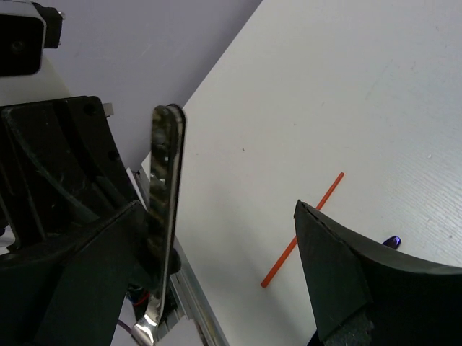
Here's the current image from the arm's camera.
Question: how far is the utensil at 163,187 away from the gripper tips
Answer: 1.4 inches

